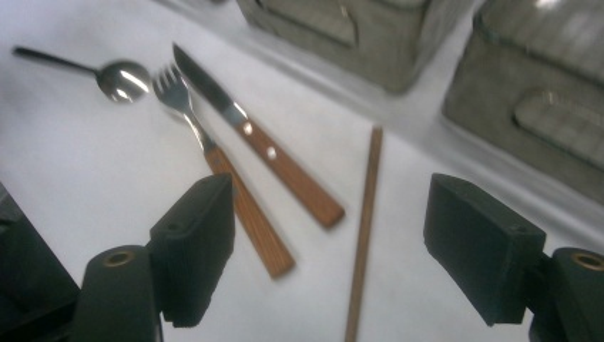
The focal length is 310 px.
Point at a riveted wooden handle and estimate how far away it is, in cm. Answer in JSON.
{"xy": [325, 210], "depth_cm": 18.6}
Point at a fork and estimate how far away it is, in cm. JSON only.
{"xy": [170, 89], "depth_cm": 23.6}
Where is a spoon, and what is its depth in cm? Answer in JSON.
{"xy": [123, 77], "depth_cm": 27.0}
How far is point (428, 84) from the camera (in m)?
0.21
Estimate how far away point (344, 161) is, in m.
0.20
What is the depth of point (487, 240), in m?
0.07
